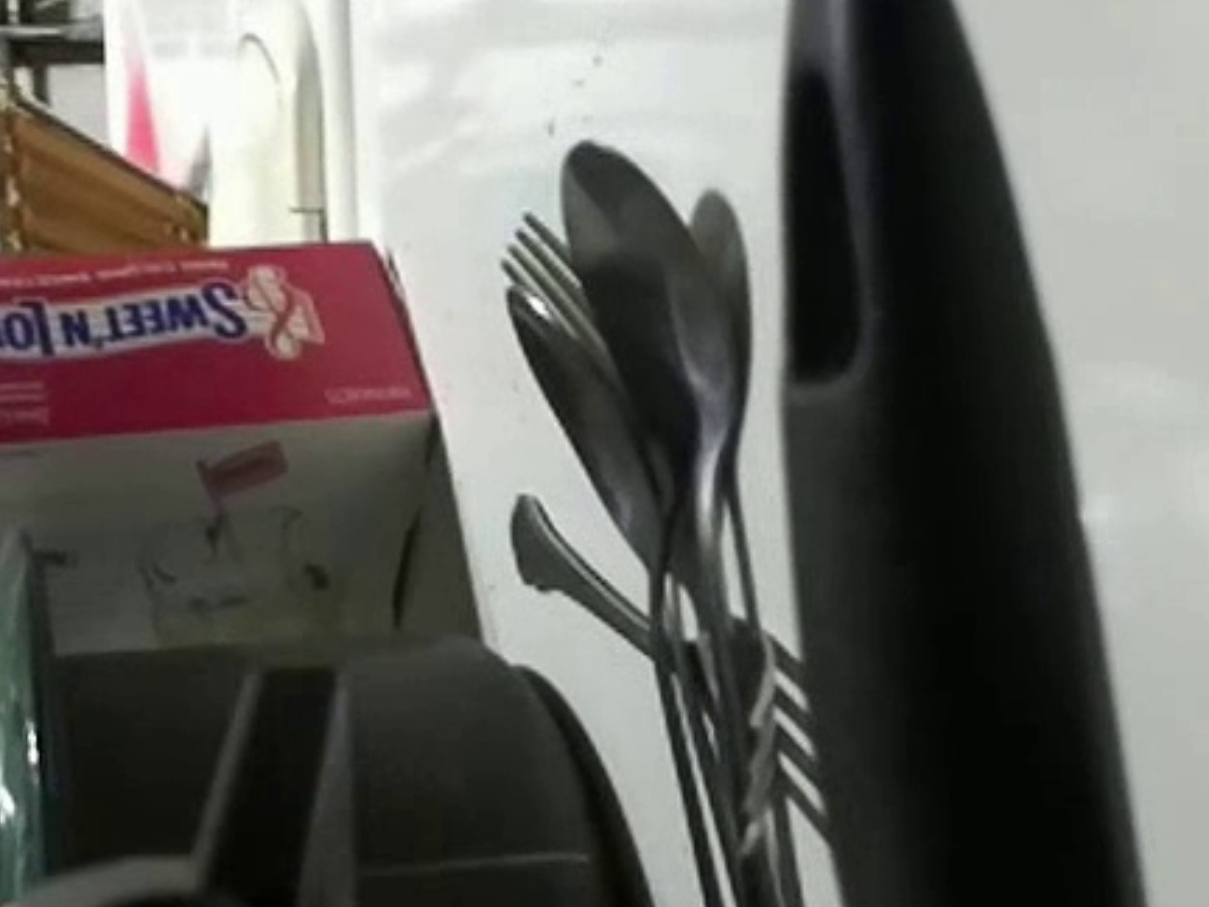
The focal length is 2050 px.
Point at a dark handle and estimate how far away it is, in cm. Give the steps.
Pixel: (958, 678)
Opposite edges: (800, 575), (1079, 530)
Span in pixels = sqrt((1079 - 800)**2 + (575 - 530)**2) = 283 px
Actual span ~ 2.2 cm
Distance from the camera = focal length * actual span / span in pixels = 2050 * 2.2 / 283 = 15.9 cm
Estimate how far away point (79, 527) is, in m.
0.53
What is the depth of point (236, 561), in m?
0.55
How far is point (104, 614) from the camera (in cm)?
54.9
